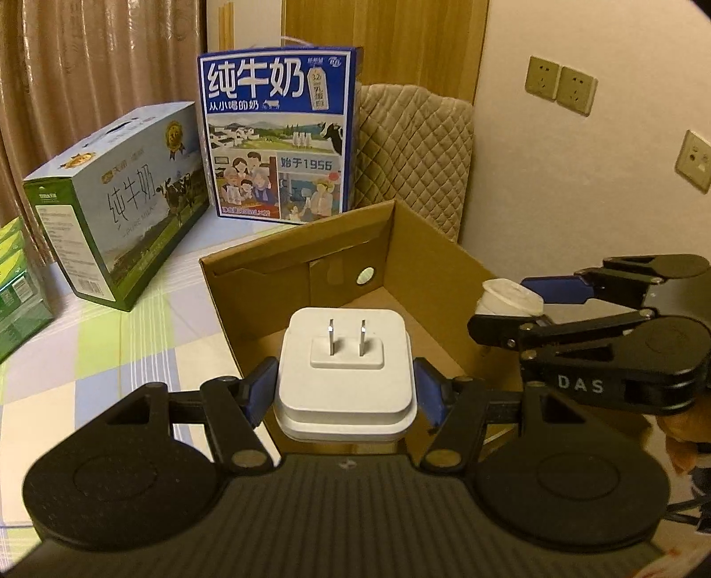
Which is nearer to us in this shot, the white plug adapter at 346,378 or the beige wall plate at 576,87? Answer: The white plug adapter
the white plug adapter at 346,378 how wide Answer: 5.4 cm
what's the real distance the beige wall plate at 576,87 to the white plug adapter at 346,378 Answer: 73.0 cm
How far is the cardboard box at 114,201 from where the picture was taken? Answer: 31.6 cm
